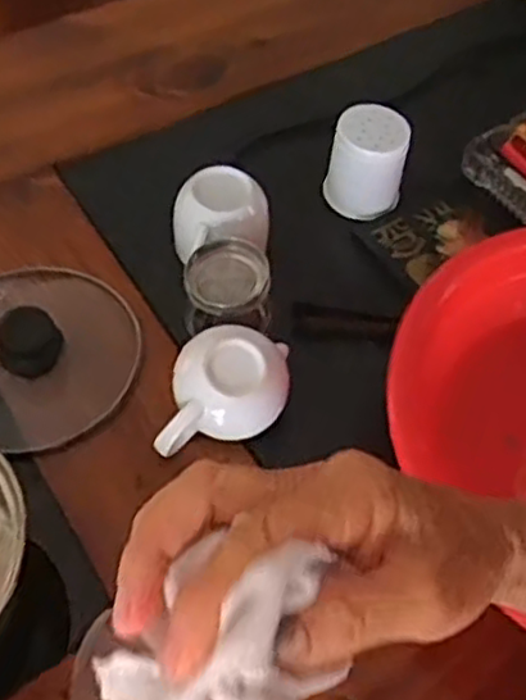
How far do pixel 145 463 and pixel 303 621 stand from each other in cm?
33.1

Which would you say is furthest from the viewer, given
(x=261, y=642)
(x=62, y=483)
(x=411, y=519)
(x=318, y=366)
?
(x=318, y=366)

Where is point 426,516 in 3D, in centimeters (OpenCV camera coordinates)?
(5.4, 5.4, 27.8)

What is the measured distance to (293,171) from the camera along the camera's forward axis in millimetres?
729

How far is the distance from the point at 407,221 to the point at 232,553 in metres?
0.499

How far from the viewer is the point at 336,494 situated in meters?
0.268

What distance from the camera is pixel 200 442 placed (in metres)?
0.577

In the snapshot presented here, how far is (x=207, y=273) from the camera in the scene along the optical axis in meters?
0.604

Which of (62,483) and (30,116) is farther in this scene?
(30,116)

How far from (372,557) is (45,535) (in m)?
0.414

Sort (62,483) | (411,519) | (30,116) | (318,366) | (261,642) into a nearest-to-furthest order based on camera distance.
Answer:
1. (261,642)
2. (411,519)
3. (62,483)
4. (318,366)
5. (30,116)

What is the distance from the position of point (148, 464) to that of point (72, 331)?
0.403 ft

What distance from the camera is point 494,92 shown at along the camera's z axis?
821 millimetres

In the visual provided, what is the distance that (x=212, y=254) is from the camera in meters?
0.605

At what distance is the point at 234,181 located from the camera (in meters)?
0.633

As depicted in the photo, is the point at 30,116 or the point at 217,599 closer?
the point at 217,599

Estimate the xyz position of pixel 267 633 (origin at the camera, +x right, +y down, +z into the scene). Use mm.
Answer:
(2, 79, 247)

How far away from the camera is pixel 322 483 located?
10.63 inches

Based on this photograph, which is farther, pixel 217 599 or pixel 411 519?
pixel 411 519

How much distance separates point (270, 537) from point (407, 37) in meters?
0.679

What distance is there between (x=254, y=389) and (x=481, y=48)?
1.636 feet

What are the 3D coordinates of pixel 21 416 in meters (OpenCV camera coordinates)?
(-0.167, 0.044, 0.598)

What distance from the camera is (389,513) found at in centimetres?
27.3
